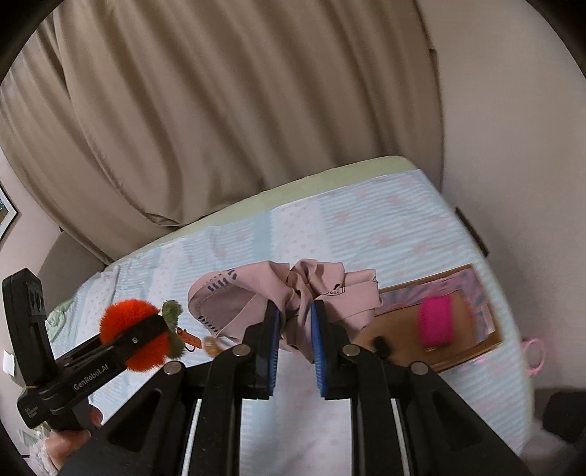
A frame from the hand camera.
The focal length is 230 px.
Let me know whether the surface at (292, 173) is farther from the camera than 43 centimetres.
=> Yes
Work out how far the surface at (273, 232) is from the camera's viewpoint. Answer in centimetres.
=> 71.4 centimetres
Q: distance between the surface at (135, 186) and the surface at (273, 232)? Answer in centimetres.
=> 67.0 centimetres
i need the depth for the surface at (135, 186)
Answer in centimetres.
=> 78.2 centimetres
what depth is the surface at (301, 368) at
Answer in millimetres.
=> 429 millimetres
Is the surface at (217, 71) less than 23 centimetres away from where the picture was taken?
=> No
